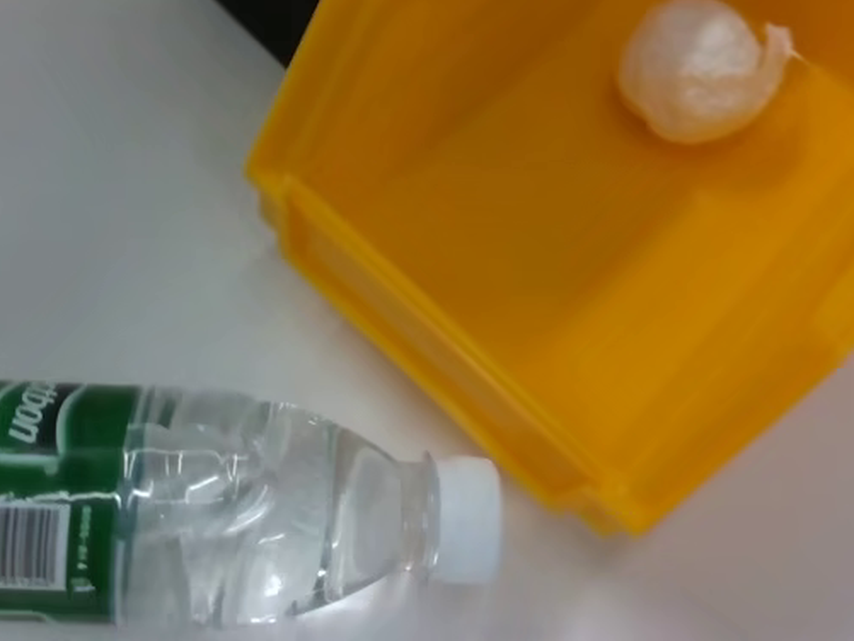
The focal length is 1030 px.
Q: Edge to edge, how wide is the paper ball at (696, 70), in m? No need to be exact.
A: 0.05 metres
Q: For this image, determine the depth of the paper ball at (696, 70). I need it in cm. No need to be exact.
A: 34 centimetres
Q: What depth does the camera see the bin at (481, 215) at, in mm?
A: 350 millimetres
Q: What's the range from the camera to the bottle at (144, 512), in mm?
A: 253 millimetres
